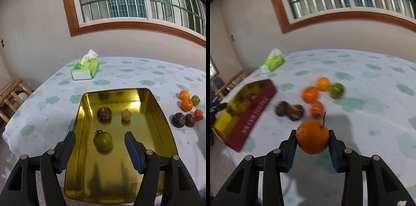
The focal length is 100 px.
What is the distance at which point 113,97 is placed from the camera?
258 mm

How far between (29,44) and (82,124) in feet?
4.951

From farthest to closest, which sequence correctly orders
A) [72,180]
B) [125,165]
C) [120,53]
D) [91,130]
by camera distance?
[120,53], [91,130], [125,165], [72,180]

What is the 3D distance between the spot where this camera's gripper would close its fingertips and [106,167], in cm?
8.2

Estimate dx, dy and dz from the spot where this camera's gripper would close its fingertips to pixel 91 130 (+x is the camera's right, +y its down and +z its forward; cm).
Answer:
(-2.0, 2.3, 9.0)

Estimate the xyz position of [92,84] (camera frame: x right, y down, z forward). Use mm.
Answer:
(-42, -73, 376)

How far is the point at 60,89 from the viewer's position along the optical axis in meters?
0.386

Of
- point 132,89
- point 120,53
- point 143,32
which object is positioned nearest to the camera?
point 132,89

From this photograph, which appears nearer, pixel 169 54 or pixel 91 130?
pixel 91 130

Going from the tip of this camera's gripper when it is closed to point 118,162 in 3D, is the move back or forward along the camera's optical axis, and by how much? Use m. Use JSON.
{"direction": "forward", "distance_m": 0.027}

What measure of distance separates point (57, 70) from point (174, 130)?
4.234 feet

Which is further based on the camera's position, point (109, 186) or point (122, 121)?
point (122, 121)

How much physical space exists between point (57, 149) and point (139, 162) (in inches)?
2.81

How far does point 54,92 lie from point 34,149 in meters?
0.250

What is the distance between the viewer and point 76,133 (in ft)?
0.590

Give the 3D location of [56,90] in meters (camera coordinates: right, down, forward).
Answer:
(-0.201, -0.057, 0.386)

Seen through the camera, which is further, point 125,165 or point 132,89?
point 132,89

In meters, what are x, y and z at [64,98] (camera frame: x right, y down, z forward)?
(-0.137, -0.015, 0.330)

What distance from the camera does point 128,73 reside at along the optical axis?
412 millimetres

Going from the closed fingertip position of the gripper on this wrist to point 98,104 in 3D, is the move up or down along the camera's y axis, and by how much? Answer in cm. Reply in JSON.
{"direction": "up", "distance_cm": 3.8}

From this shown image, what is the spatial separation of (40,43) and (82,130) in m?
1.299

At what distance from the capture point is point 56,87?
0.404 metres

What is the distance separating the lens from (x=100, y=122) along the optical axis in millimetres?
234

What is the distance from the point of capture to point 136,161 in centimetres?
6.9

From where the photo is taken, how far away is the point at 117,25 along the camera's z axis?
0.618 m

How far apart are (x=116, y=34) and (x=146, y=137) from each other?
826 mm

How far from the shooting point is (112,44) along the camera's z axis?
754 millimetres
